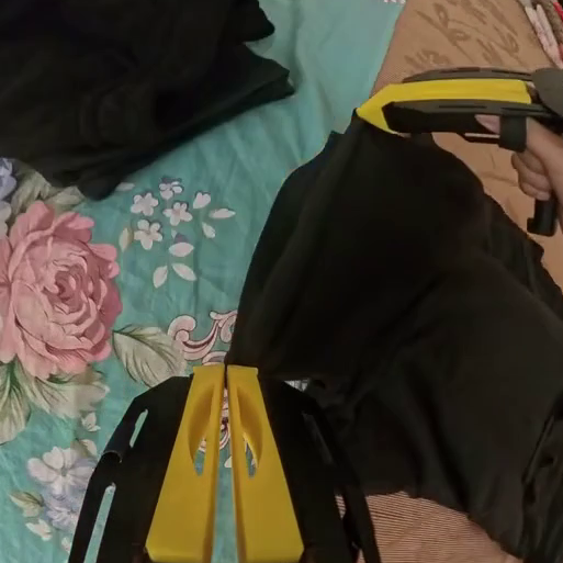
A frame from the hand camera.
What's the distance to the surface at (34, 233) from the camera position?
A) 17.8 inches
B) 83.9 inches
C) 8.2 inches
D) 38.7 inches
C
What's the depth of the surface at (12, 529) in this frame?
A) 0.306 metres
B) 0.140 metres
B
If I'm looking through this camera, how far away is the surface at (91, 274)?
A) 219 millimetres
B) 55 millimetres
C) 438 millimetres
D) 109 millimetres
A
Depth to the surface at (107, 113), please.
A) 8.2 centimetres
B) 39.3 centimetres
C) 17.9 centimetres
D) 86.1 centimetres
C
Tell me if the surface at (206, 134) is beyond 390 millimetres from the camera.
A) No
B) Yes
A
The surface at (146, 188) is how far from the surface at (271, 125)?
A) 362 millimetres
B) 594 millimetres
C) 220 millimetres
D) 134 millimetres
D
